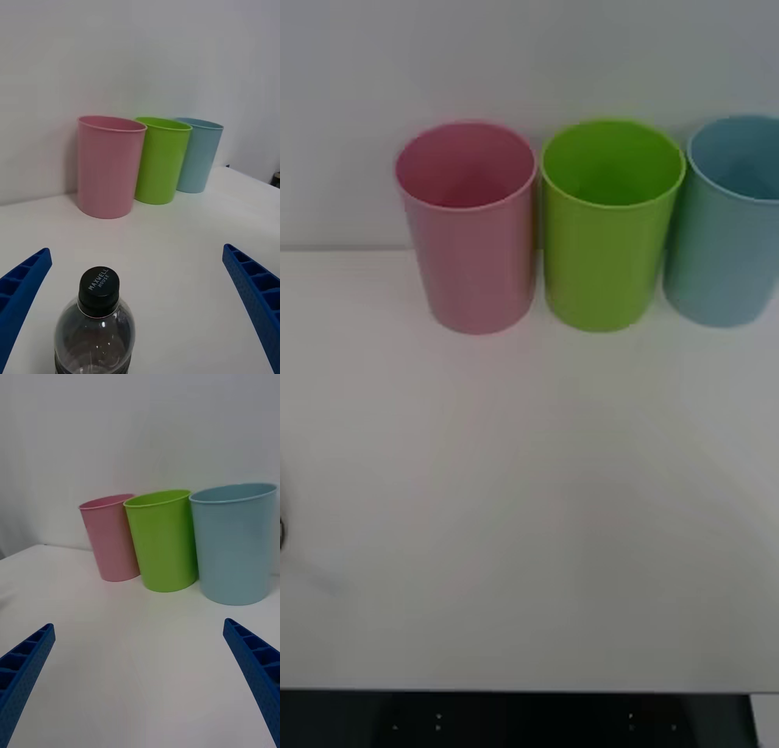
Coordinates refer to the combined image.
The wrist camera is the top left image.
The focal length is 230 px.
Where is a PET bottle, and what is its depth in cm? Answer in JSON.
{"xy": [95, 327], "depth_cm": 17.2}
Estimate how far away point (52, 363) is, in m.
0.270
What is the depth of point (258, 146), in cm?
122.0
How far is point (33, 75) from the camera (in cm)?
48.8
